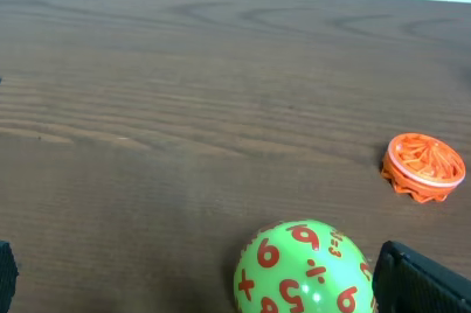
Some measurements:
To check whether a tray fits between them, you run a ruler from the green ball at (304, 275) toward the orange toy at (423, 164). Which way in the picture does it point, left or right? Right.
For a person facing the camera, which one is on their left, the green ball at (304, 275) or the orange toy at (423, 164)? The orange toy.
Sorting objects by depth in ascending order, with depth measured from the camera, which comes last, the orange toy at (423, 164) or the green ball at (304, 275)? The orange toy.
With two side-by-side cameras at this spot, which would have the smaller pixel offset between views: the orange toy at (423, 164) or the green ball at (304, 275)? The orange toy.
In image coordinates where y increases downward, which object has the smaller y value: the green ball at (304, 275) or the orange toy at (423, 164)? The orange toy.
